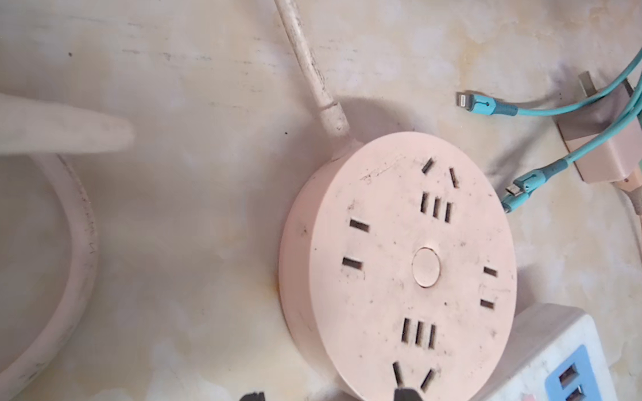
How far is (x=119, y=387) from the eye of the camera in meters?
0.123

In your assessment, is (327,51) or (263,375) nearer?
(263,375)

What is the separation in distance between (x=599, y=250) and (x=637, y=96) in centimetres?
9.1

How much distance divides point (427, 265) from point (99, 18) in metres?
0.144

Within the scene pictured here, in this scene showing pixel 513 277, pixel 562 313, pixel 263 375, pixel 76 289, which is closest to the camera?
pixel 76 289

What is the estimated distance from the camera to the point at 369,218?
0.453 ft

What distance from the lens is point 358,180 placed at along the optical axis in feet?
0.451

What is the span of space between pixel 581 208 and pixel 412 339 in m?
0.174

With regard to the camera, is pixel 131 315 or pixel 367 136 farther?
pixel 367 136

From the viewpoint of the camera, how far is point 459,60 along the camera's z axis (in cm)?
21.0

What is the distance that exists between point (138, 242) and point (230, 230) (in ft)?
0.103

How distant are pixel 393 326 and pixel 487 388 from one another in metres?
0.054

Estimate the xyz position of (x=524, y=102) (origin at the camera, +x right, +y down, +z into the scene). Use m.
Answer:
(0.124, -0.056, 0.230)

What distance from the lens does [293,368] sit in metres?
0.149

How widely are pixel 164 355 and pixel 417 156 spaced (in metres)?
0.113

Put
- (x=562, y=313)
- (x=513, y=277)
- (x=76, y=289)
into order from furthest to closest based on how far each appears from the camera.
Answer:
1. (x=562, y=313)
2. (x=513, y=277)
3. (x=76, y=289)

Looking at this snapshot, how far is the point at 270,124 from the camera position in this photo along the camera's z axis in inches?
6.15

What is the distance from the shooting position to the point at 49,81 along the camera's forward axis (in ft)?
0.407

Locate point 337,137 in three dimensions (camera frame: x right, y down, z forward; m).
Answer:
(0.008, -0.026, 0.169)

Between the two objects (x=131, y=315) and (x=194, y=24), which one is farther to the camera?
(x=194, y=24)

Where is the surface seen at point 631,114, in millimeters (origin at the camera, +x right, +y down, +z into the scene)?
(177, -46, 216)

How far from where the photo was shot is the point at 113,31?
0.440 ft

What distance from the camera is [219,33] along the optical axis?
5.95 inches
